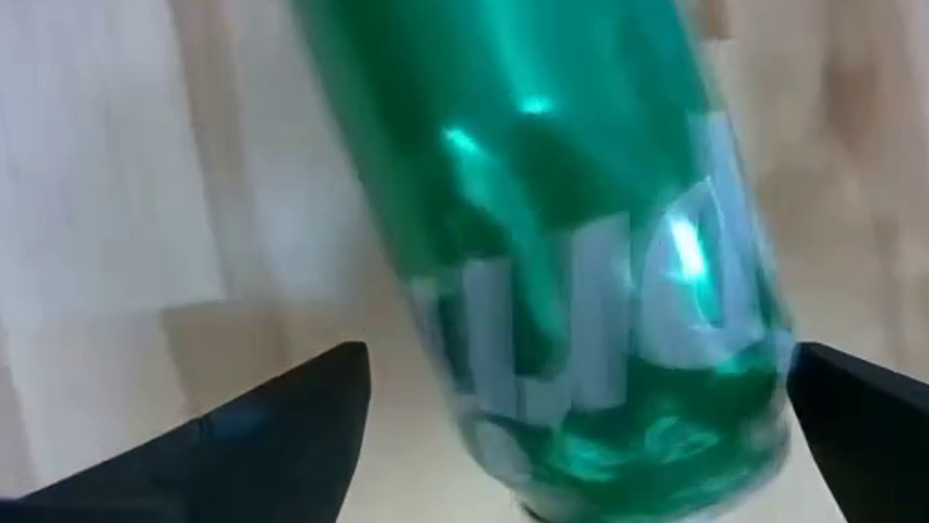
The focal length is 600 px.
Left or right: which way must the jaws travel to line up with the green can at column 535, row 123? Tell me briefly.
The answer is left.
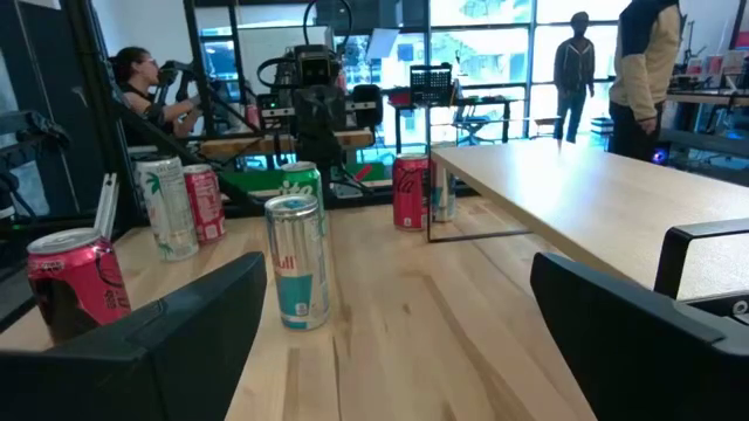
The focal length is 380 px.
Left or right: which way must the jaws travel to line up with the red can at column 74, row 267? Tell me briefly.
The answer is left.
